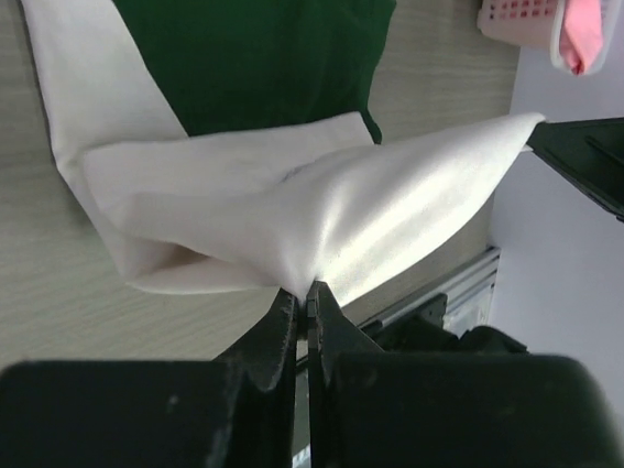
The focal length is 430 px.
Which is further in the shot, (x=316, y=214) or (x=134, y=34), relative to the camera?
(x=134, y=34)

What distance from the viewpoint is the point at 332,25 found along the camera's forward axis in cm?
34.4

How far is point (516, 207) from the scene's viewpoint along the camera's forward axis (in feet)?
2.496

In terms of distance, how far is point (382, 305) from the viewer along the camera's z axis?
1.789ft

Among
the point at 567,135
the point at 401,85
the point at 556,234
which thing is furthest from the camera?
the point at 556,234

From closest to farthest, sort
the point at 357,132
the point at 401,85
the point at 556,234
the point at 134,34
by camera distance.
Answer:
1. the point at 134,34
2. the point at 357,132
3. the point at 401,85
4. the point at 556,234

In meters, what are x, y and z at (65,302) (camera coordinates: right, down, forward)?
(-0.151, 0.042, 0.263)

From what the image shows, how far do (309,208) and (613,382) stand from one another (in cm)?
78.7

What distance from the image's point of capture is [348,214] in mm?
171

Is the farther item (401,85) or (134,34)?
(401,85)

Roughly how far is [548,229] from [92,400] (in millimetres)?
822

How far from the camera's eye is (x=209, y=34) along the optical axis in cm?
27.7

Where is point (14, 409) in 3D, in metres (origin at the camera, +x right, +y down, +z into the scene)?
(-0.022, 0.013, 0.031)

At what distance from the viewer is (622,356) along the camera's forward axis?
694mm

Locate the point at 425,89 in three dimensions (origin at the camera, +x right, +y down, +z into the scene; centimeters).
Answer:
(12.8, -16.2, 48.3)

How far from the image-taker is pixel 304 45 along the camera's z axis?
32.6 cm

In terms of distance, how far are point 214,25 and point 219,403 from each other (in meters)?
0.291

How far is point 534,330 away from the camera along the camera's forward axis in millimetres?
796

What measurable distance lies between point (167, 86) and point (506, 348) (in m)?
0.459

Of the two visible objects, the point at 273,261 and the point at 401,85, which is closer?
the point at 273,261

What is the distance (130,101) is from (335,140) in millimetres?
159

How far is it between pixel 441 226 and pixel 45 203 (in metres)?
0.216

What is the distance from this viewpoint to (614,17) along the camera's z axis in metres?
0.597
